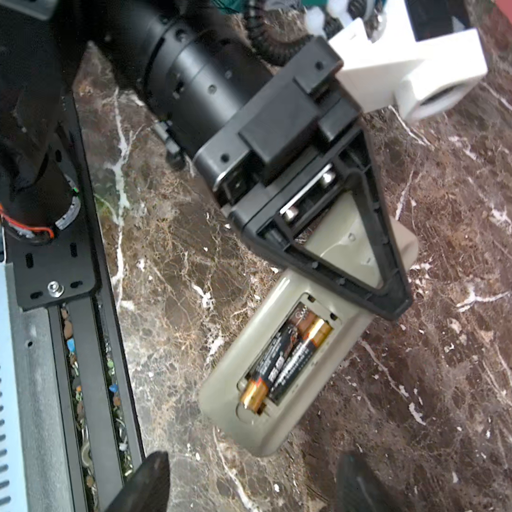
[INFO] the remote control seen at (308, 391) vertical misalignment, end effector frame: 2.5 centimetres down.
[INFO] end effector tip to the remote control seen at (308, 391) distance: 6.8 centimetres.
